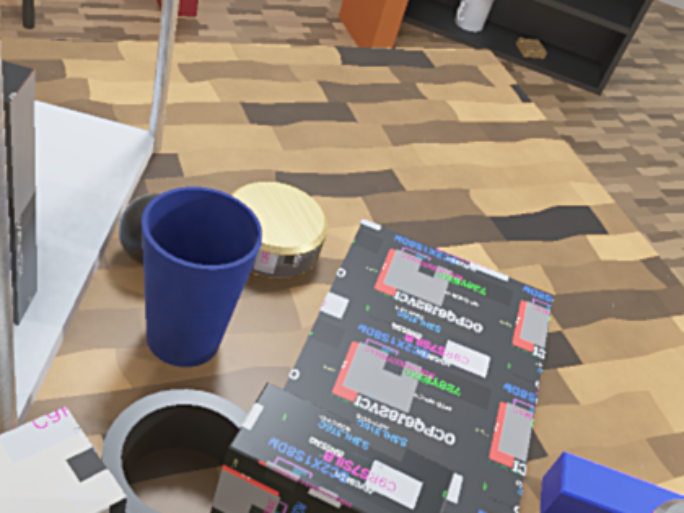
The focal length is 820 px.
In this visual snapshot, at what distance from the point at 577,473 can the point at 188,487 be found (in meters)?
0.254

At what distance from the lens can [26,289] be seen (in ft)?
1.760

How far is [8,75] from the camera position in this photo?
1.435 feet

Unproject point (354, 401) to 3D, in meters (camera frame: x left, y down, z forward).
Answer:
(-0.008, 0.096, 0.541)

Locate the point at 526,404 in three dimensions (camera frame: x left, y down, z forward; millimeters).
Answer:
(-129, 104, 578)

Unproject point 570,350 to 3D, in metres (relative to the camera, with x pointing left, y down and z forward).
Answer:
(-0.187, 0.079, 0.683)

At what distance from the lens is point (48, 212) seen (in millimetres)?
623

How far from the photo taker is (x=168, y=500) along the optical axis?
493mm

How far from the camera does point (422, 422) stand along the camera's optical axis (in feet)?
1.780

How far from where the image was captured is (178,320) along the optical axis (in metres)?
0.529

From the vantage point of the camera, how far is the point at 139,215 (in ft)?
1.951

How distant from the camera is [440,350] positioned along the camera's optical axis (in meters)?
0.594

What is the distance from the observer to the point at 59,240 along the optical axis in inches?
23.81
